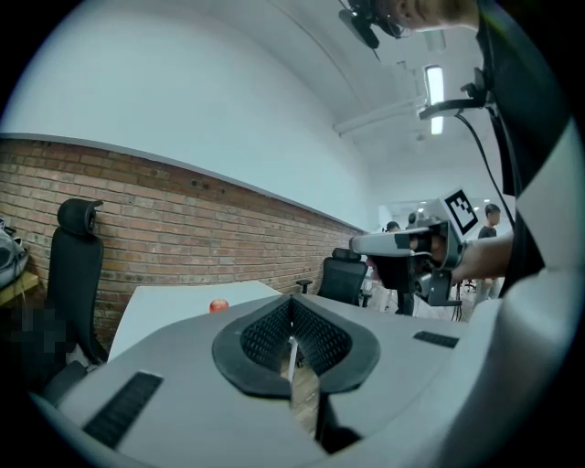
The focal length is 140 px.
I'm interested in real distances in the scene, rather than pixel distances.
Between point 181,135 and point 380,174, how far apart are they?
3.870 m

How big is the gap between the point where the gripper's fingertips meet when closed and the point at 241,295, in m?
0.771

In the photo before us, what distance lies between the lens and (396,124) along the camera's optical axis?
1747 mm

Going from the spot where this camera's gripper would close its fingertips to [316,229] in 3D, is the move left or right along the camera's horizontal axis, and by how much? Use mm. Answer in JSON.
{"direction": "right", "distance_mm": 291}

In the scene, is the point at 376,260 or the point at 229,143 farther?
the point at 229,143

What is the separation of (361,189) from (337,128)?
4.225 ft

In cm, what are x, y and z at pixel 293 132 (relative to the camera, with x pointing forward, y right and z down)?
(113.5, 1.9, -93.5)

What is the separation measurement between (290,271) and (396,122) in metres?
2.999

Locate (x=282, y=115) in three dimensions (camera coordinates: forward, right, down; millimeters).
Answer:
(1030, -81, -1057)

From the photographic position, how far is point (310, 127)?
52.08 inches

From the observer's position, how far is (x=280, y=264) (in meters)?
1.235

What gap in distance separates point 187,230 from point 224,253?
0.279m

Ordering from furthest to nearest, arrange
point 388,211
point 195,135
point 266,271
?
point 388,211, point 266,271, point 195,135

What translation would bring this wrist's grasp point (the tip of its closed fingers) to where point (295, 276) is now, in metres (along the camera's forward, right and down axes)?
(1.278, 0.032, 0.405)

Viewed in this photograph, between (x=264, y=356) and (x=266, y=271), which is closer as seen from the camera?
(x=264, y=356)

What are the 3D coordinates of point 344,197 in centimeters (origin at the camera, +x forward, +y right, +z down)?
(190.0, 75.7, -49.9)

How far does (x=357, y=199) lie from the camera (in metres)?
2.357

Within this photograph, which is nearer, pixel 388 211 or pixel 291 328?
pixel 291 328

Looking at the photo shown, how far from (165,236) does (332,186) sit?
5.575ft

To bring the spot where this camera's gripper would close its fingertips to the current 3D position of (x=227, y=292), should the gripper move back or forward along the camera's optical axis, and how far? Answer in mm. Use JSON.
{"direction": "forward", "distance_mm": 645}

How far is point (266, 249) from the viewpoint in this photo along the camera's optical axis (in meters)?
1.129

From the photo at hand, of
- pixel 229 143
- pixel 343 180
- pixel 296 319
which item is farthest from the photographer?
pixel 343 180

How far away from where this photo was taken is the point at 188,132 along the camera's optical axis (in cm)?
54.7

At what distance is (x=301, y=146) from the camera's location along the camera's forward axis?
121.4 cm

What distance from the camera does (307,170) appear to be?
1288mm

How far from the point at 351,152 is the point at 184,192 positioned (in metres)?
2.633

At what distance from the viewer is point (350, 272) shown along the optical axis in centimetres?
143.6
